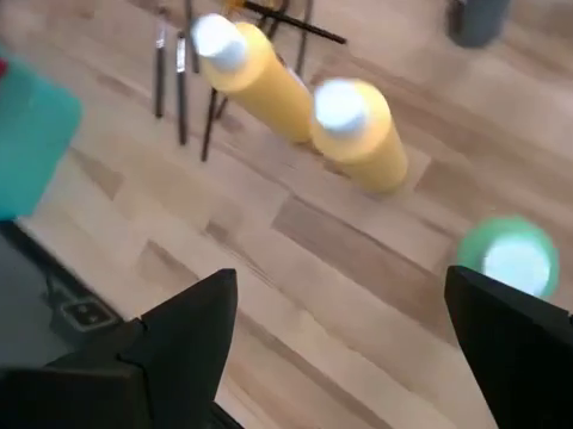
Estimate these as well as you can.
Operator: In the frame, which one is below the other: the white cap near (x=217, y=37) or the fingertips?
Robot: The fingertips
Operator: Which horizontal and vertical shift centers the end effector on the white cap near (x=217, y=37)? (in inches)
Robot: 2.7 inches left, then 3.0 inches up
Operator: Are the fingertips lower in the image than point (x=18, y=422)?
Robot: No
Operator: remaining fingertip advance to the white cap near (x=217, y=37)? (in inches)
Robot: Approx. 6.4 inches
